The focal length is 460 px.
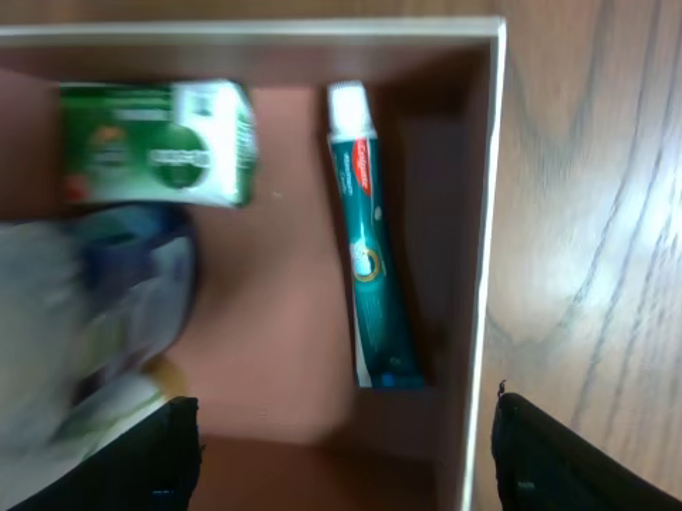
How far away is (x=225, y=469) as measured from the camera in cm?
23.2

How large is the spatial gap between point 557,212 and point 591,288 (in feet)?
0.134

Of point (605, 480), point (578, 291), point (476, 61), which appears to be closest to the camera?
point (605, 480)

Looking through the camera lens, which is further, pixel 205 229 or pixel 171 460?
pixel 205 229

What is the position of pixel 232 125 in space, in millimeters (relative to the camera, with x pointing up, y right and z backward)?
(57, -48, -202)

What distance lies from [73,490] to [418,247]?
18.5 cm

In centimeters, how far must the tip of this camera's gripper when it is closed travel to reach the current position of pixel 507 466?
3.5

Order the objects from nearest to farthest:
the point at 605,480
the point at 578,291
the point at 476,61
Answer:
the point at 605,480 < the point at 476,61 < the point at 578,291

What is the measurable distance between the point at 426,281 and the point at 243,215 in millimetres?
98

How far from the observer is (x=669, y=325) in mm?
219

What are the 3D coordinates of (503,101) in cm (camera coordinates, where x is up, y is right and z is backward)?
(7.1, 7.5, -21.2)

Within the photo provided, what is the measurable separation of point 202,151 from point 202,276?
72 mm

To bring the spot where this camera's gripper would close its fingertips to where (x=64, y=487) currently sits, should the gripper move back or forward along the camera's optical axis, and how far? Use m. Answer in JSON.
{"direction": "back", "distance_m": 0.034}

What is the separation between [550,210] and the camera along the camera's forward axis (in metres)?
0.217

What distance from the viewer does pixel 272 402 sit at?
0.829 feet

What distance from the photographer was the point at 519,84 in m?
0.210

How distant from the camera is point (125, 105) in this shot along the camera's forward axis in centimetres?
20.4

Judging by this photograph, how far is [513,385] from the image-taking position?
0.234 meters

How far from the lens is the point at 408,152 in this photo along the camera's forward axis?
22.0 centimetres

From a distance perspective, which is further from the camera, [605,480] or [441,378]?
[441,378]

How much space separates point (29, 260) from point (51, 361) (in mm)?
32

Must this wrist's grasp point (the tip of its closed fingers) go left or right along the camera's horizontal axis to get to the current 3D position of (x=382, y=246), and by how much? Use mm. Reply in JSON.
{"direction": "right", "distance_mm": 21}

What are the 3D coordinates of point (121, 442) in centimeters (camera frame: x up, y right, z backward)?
(-3.0, -3.5, -7.3)

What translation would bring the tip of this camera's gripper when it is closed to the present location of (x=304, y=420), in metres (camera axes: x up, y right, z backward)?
(-0.057, -0.018, -0.157)

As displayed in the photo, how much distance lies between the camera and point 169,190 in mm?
208

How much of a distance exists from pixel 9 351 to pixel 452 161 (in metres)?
0.186

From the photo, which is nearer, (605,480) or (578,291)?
(605,480)
